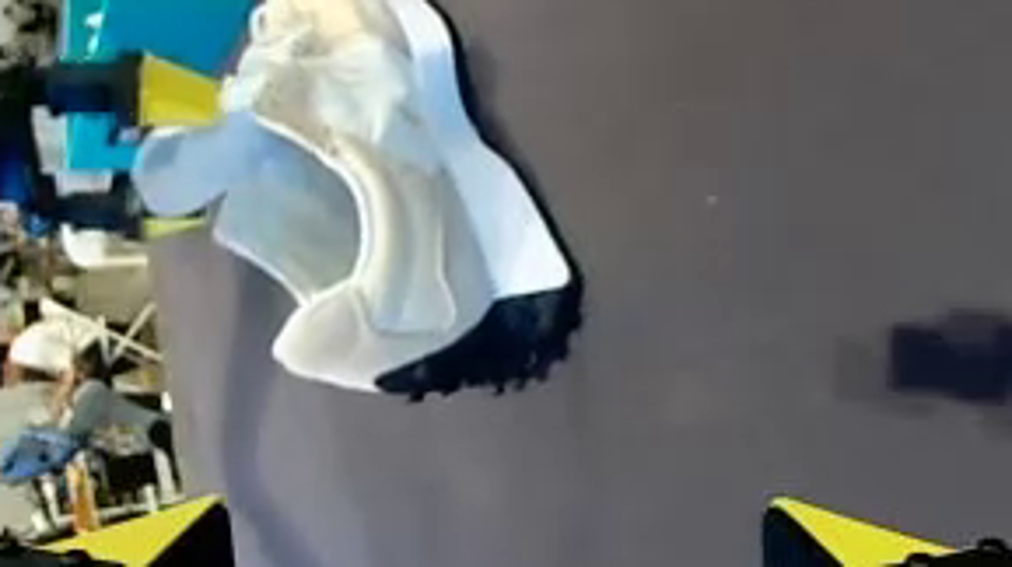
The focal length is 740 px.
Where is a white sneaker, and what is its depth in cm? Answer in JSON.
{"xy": [355, 180], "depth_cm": 31.1}
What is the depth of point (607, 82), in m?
0.300
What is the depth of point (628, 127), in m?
0.293
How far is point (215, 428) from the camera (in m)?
0.796
